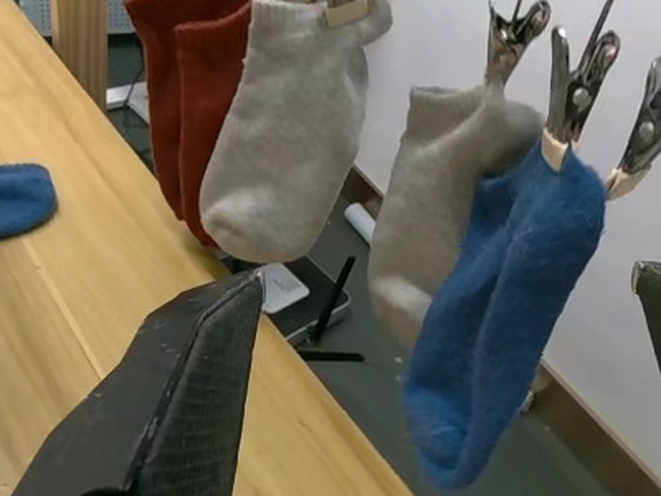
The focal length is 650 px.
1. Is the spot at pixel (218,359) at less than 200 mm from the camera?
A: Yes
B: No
A
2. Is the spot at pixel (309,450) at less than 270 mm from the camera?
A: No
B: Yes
A
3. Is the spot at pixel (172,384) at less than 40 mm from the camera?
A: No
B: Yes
A
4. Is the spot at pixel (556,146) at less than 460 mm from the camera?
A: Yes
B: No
A
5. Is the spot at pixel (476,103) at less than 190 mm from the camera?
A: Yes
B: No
B
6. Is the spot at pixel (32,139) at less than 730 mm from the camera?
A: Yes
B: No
A
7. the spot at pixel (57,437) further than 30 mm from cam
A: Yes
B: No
A
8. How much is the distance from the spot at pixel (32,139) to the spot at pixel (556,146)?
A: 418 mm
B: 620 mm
A
